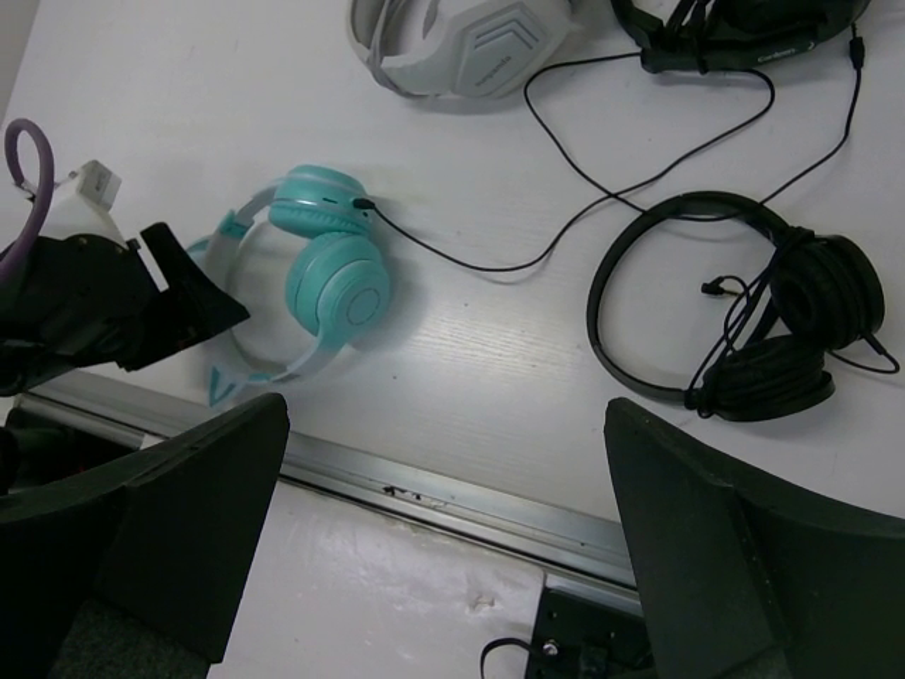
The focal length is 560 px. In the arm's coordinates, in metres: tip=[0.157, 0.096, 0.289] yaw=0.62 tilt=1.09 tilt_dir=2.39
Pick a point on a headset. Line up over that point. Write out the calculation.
Headset: pixel (482, 48)
Where the gripper would land: (596, 425)
Gap right in the image ≈ -0.061 m
Gap up in the image ≈ 0.274 m
Image right, in the arm's axes = (cos(yaw), sin(yaw)) = (cos(0.62), sin(0.62)) = (0.814, 0.581)
Image up, in the arm's axes = (-sin(yaw), cos(yaw)) = (-0.581, 0.814)
Move = gap right × image right + gap up × image up = -0.061 × (0.814, 0.581) + 0.274 × (-0.581, 0.814) = (-0.209, 0.188) m
Goal = tip + move = (0.157, 0.096) + (-0.209, 0.188) = (-0.052, 0.284) m
Distance to move = √((-0.209)² + 0.188²) = 0.281 m
Lined up before the move (within 0.02 m)? 0.281 ≥ 0.02, so no
